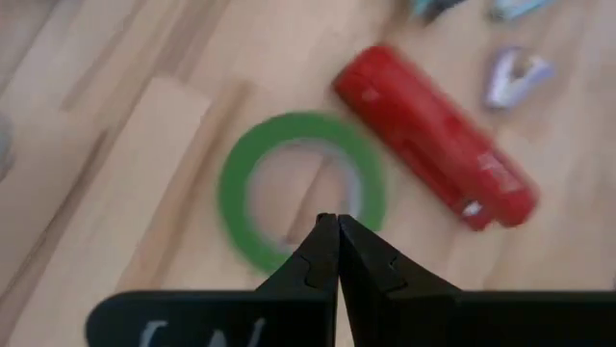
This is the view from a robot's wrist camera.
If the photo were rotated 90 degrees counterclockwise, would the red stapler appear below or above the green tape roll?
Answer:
above
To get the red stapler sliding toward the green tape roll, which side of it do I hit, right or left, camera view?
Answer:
right
